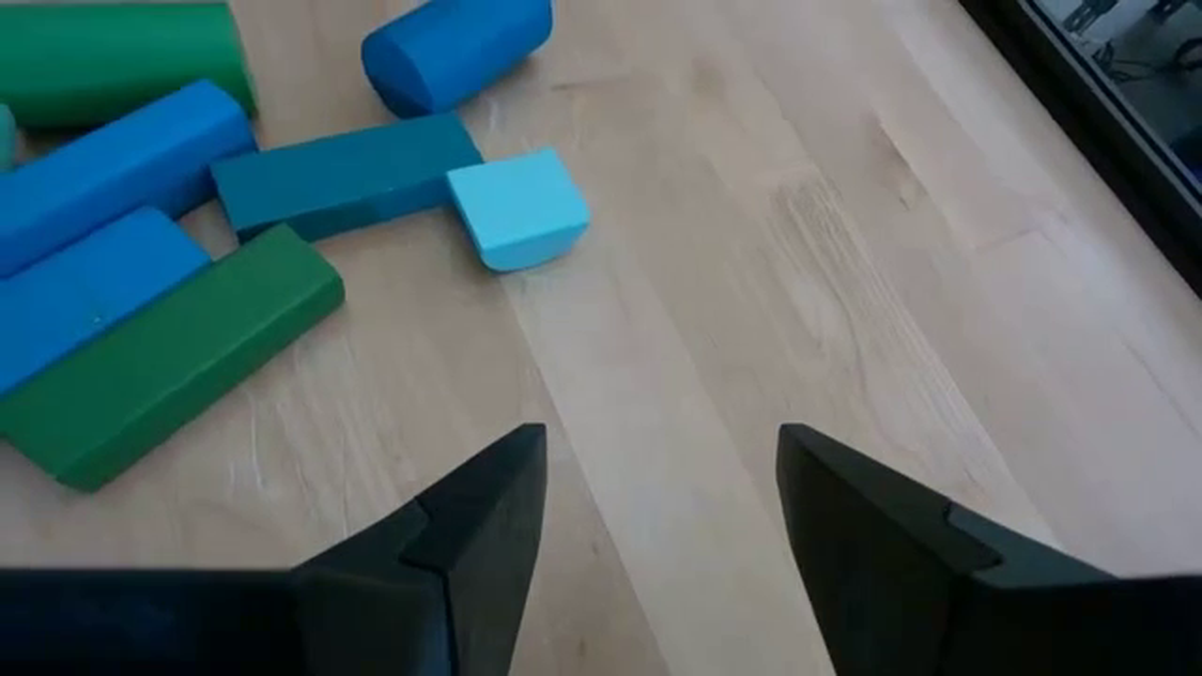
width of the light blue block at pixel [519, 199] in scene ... 1.4 in
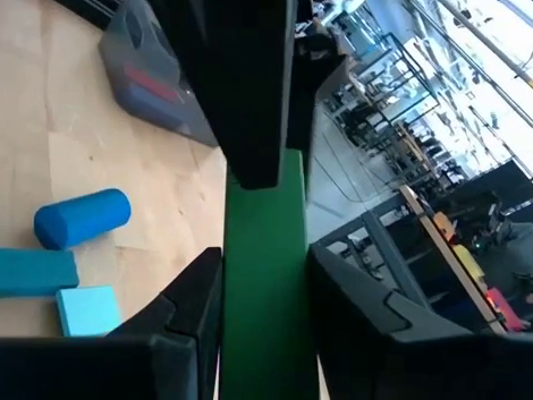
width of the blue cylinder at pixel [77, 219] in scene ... 1.1 in
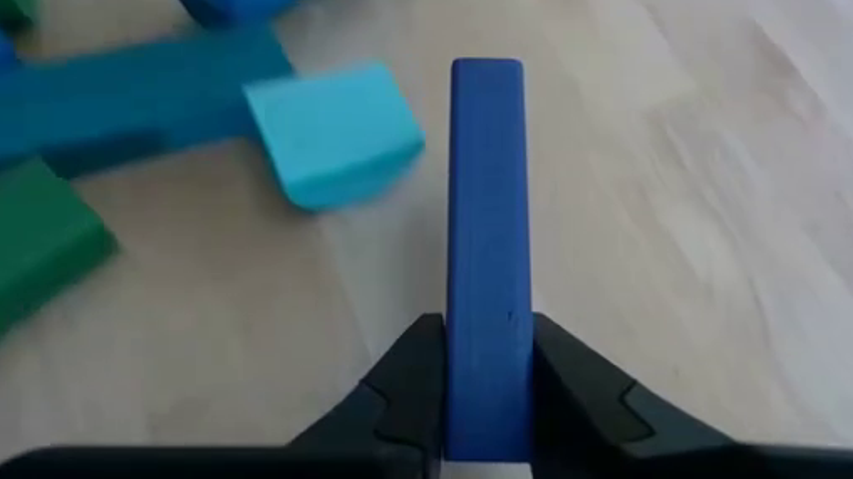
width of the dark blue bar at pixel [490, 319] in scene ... 0.5 in
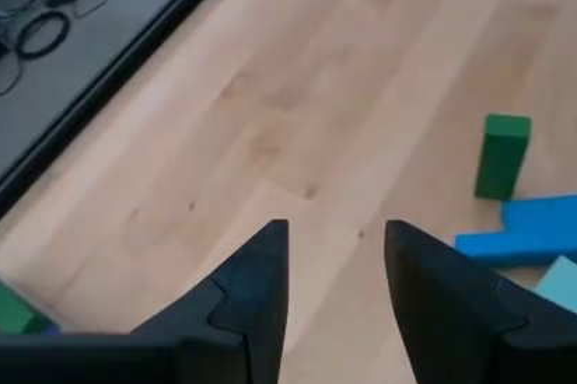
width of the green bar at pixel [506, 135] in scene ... 1.0 in
